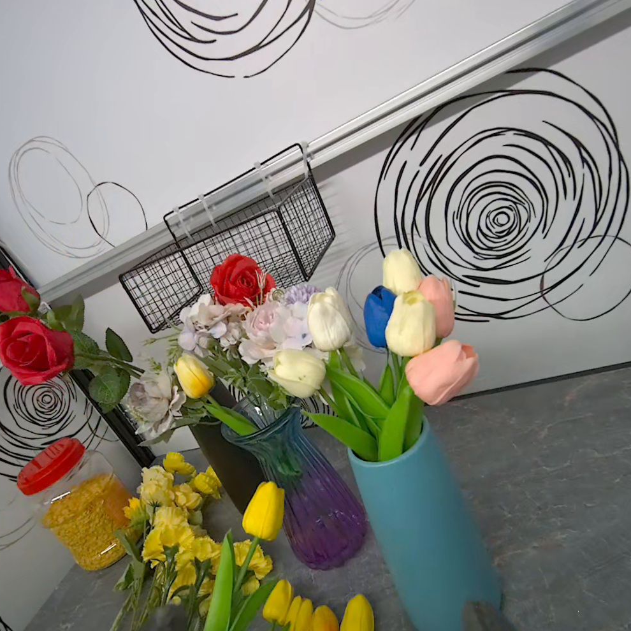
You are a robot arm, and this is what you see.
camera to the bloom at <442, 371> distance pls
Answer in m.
Roughly 0.273 m
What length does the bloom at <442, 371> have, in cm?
Roughly 4.5 cm
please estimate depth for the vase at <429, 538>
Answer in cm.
Roughly 35.6 cm
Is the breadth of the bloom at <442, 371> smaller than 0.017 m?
No
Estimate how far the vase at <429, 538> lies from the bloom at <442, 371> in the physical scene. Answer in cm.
Roughly 15.3 cm
